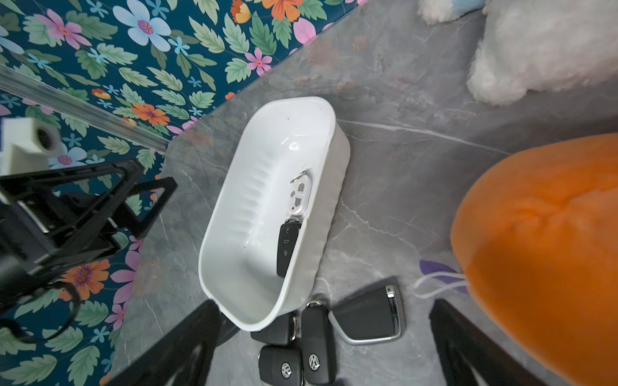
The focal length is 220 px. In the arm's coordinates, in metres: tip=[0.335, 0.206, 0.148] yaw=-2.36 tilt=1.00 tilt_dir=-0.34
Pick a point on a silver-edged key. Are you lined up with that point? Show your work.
Silver-edged key: pixel (370, 317)
Where the gripper would land if it went straight down: (401, 299)
Gap right in the image ≈ -0.028 m
Gap up in the image ≈ -0.014 m
Image right, in the arm's axes = (cos(yaw), sin(yaw)) = (cos(-2.36), sin(-2.36)) = (-0.710, -0.704)
Image up, in the arm's axes = (-sin(yaw), cos(yaw)) = (0.704, -0.710)
Move = gap right × image right + gap up × image up = -0.028 × (-0.710, -0.704) + (-0.014) × (0.704, -0.710) = (0.010, 0.030) m
Goal = tip + move = (0.335, 0.206) + (0.010, 0.030) = (0.345, 0.236) m
Length of the move = √(0.010² + 0.030²) = 0.032 m
Lined up (within 0.02 m)? 0.032 ≥ 0.02, so no
